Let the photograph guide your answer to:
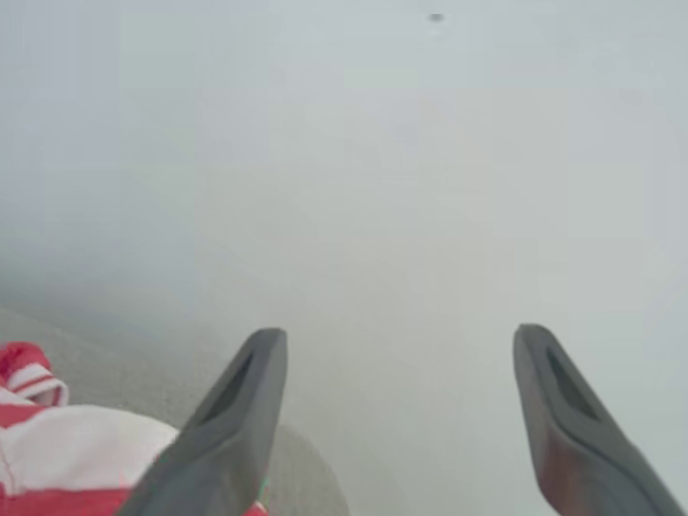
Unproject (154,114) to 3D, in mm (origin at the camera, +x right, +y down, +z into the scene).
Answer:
(-109, -82, 366)

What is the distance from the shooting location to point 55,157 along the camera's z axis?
15.08 inches

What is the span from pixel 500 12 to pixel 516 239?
147mm

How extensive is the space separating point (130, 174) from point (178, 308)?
0.350 feet

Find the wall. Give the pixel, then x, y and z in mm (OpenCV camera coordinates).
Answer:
(488, 99), at (86, -94, 346)

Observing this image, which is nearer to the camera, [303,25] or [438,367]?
[303,25]

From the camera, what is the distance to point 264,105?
359mm

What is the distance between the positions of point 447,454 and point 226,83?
374mm

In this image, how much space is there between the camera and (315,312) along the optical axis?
0.44 meters

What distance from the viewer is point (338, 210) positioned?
39.5 centimetres

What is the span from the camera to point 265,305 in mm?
441

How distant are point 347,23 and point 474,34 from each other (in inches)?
2.74

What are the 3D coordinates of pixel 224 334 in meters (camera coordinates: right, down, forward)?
(-0.092, 0.060, 0.459)

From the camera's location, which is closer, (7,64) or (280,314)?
(7,64)

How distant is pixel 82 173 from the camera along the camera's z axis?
1.275 ft

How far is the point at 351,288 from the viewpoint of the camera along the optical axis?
0.43 m

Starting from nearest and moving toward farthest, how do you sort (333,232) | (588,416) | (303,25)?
(588,416) → (303,25) → (333,232)

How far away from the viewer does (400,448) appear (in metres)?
0.53
